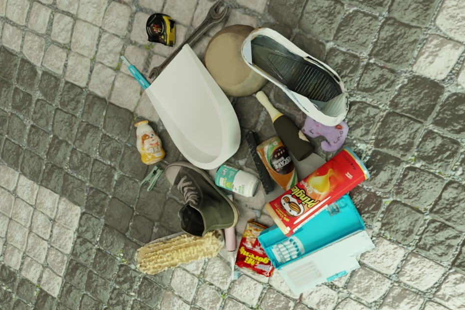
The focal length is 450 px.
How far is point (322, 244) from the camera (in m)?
1.007
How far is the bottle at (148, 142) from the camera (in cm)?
115.3
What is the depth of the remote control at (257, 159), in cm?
104.7
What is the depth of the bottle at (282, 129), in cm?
101.4
